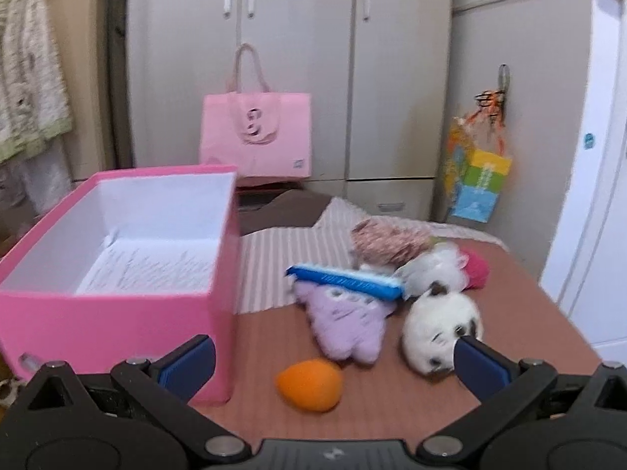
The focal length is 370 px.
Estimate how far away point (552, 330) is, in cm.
36.6
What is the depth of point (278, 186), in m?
1.07
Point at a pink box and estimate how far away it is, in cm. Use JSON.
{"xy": [129, 269], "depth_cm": 41.7}
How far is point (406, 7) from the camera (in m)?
0.99
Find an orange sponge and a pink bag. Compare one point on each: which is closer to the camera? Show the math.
Orange sponge: pixel (312, 385), depth: about 25.7 cm
Pink bag: pixel (253, 132), depth: about 98.8 cm
Compare the depths: 25.7 < 98.8
Closer: orange sponge
